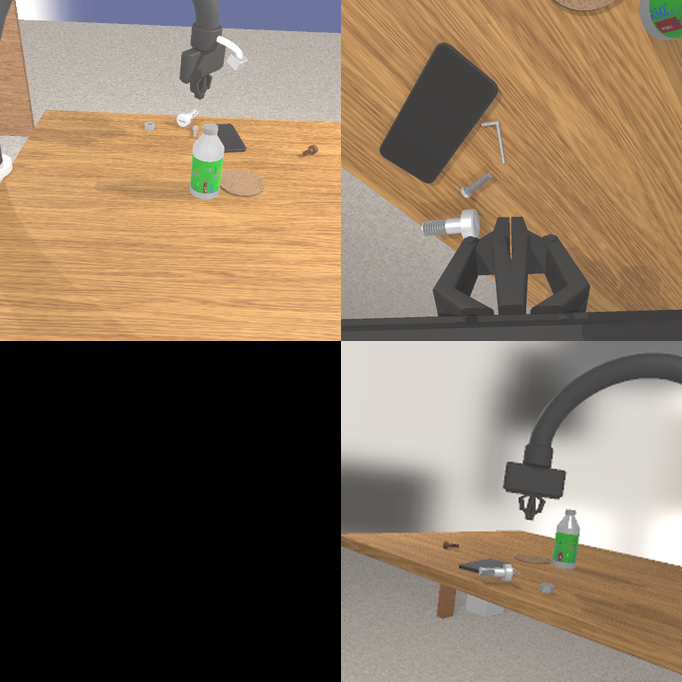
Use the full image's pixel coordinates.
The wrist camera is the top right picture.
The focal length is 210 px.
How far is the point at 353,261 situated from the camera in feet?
5.09

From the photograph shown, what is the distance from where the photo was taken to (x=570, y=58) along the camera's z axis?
20.7 centimetres

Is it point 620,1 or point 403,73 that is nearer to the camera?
point 620,1

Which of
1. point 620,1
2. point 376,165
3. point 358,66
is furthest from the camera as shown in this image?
point 376,165

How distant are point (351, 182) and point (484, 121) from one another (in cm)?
138.8

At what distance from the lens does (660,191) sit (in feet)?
0.89

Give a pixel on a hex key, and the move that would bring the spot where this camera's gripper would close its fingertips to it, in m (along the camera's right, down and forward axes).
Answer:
[499, 136], offset (-0.013, -0.075, 0.105)

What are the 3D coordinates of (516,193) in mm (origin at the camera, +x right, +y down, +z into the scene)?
(7, 29, 274)

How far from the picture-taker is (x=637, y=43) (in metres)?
0.20

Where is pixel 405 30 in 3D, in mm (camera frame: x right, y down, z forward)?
(-99, -130, 198)

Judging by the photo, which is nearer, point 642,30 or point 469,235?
point 642,30

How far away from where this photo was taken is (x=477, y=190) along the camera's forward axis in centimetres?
27.3

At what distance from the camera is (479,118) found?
0.23 metres

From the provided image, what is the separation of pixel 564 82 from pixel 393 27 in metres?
0.17

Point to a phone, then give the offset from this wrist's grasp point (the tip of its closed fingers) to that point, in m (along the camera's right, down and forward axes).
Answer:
[437, 113], offset (-0.076, -0.096, 0.090)

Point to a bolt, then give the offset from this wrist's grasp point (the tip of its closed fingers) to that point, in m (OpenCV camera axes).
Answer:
[475,184], offset (-0.043, -0.019, 0.124)

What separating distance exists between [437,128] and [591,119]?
16.8cm

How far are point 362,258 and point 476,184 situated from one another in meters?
1.76

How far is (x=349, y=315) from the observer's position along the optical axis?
1838mm

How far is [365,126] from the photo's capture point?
238 mm
